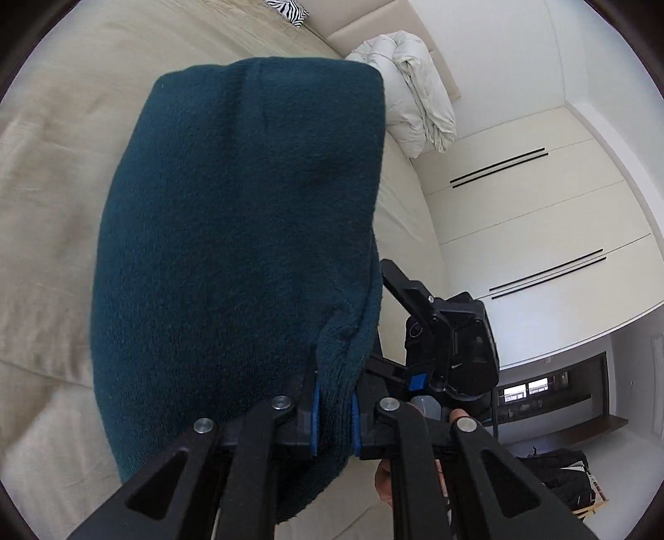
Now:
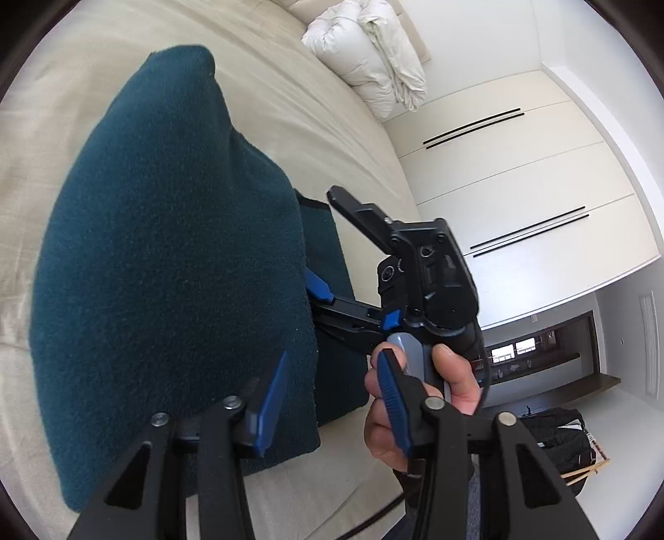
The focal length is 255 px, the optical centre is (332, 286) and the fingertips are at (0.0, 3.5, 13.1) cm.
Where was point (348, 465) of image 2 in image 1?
[360, 494]
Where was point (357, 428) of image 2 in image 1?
[370, 474]
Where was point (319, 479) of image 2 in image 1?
[336, 503]
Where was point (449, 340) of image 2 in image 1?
[466, 404]
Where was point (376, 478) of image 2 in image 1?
[381, 506]
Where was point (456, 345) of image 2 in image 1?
[472, 408]
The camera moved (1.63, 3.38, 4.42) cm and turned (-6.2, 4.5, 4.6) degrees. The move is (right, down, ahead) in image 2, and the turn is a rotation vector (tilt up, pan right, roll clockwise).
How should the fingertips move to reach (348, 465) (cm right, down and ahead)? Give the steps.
Same point in image 1: (360, 494)
Lens distortion: too large to triangulate
Depth by eye ≈ 20.1 cm
Right of the camera ≈ 1.5 cm
Down from the camera ≈ 17.2 cm
Offset = (right, down, depth) − fingertips = (1.5, 17.2, 20.1) − (0.0, 3.5, 13.1) = (1.5, 13.7, 7.0) cm
Would the fingertips close on that exact spot? no
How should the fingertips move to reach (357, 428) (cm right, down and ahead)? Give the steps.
Same point in image 1: (370, 474)
Lens distortion: too large to triangulate
Depth by eye ≈ 23.3 cm
Right of the camera ≈ 2.5 cm
Down from the camera ≈ 14.6 cm
Offset = (right, down, depth) − fingertips = (2.5, 14.6, 23.3) − (0.0, 3.5, 13.1) = (2.5, 11.1, 10.2) cm
Would the fingertips close on that exact spot? no
